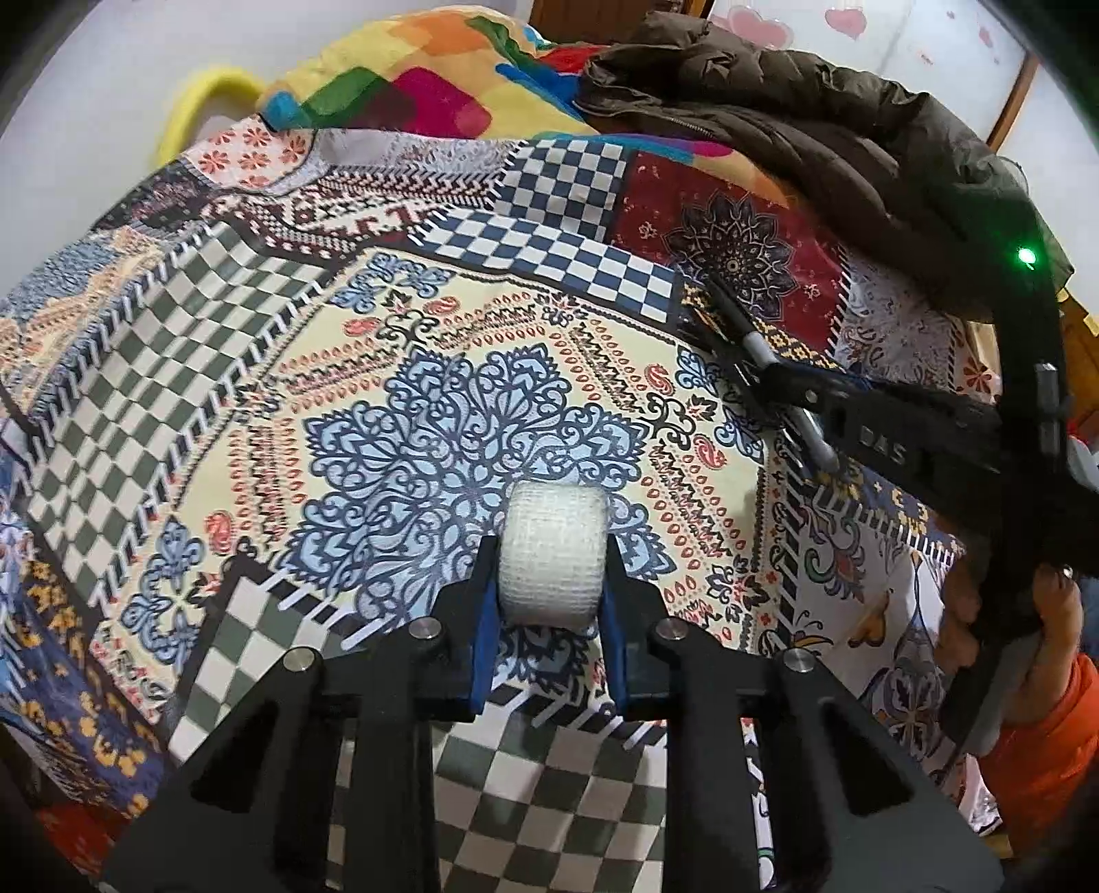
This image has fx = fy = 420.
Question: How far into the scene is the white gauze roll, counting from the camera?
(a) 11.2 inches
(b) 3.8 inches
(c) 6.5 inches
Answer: b

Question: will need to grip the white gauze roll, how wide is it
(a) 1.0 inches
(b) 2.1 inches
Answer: a

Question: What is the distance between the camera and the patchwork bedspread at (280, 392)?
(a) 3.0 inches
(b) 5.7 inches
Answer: b

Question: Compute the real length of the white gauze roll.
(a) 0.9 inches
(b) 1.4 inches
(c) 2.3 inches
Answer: b

